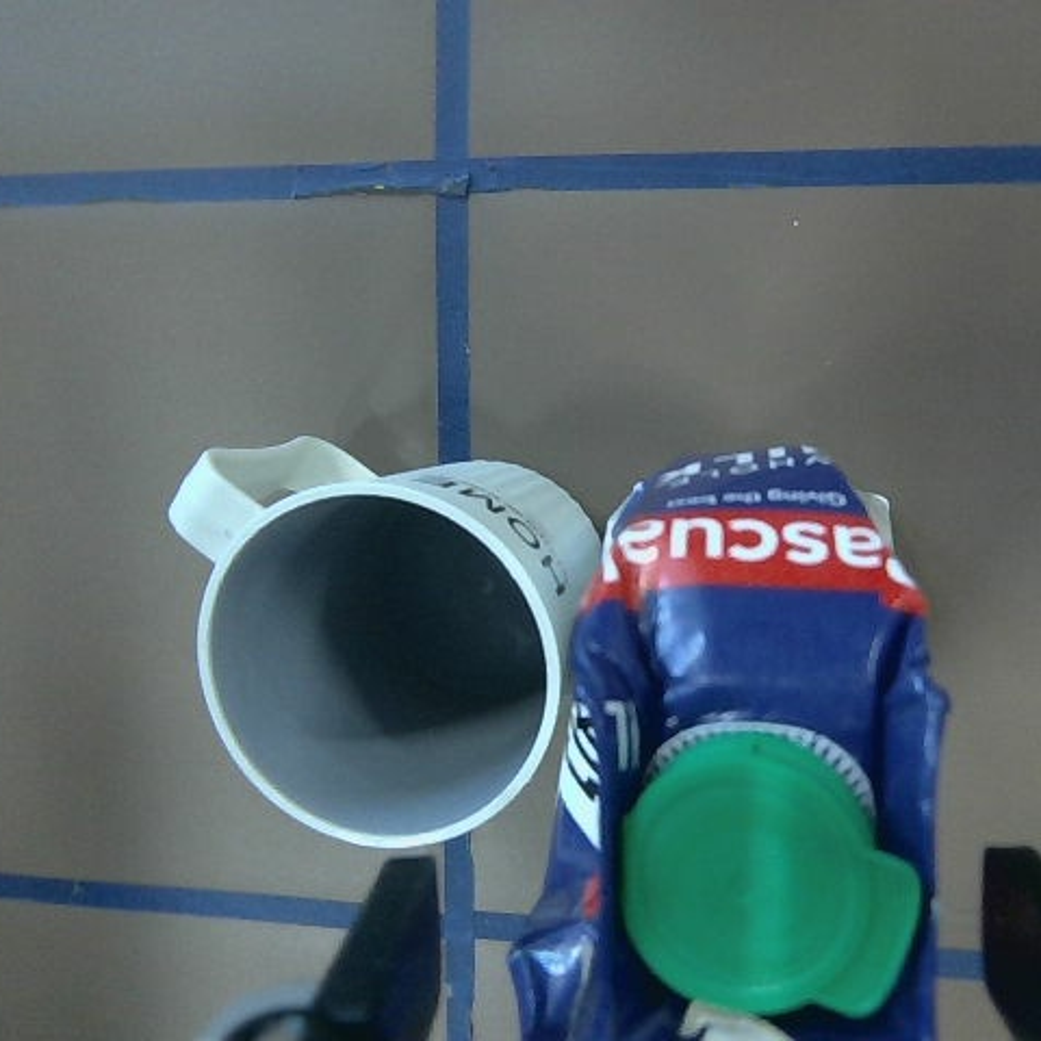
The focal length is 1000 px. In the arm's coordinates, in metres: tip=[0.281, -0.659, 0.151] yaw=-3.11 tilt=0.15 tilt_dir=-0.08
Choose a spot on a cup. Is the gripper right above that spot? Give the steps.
Cup: at (389, 617)
Going straight down, the gripper lands at: (707, 890)
Gap right in the picture ≈ -0.105 m
Gap up in the picture ≈ 0.021 m
Picture right, in the arm's axes = (cos(yaw), sin(yaw)) = (cos(-3.11), sin(-3.11)) = (-1.000, -0.032)
Picture up, in the arm's axes = (-sin(yaw), cos(yaw)) = (0.032, -1.000)
Move = gap right × picture right + gap up × picture up = -0.105 × (-1.000, -0.032) + 0.021 × (0.032, -1.000) = (0.106, -0.018) m
New position = tip + move = (0.281, -0.659) + (0.106, -0.018) = (0.387, -0.677) m
Distance to move = √(0.106² + (-0.018)²) = 0.108 m
Lined up (within 0.02 m)? 0.108 ≥ 0.02, so no
